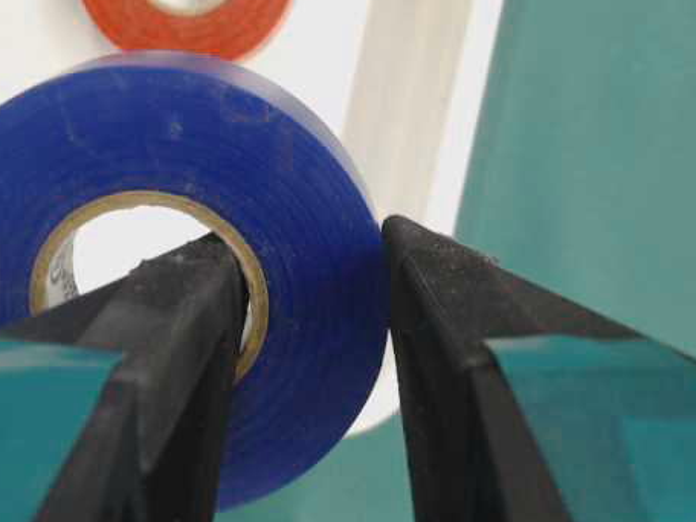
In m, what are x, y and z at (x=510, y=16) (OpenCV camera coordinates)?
(0.058, -0.088, 0.346)

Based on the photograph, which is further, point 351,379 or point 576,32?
point 576,32

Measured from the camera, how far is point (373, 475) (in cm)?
36.2

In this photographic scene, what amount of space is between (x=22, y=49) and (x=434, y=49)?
148 millimetres

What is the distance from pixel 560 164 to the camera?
0.352 meters

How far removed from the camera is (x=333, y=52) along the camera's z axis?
346 mm

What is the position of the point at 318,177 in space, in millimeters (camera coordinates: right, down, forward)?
(-4, -11, 132)

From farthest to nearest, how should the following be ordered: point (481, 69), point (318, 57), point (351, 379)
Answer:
point (318, 57) → point (481, 69) → point (351, 379)

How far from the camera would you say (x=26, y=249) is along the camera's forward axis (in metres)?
0.135

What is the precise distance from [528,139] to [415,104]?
0.045 metres

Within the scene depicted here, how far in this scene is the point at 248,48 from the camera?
0.325 m

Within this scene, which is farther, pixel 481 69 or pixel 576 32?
pixel 576 32

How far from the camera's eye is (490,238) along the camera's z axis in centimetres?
35.4

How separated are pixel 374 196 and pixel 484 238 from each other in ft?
0.140

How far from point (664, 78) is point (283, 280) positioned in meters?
0.254

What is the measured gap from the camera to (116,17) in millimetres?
320

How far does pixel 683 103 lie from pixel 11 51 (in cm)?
24.3

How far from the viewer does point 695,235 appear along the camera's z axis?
355mm

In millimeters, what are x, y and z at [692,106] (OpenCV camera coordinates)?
(123, -56, 350)

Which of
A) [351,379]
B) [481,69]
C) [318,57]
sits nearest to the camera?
[351,379]

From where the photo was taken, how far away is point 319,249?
0.136 meters

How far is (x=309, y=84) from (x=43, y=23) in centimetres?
9.9
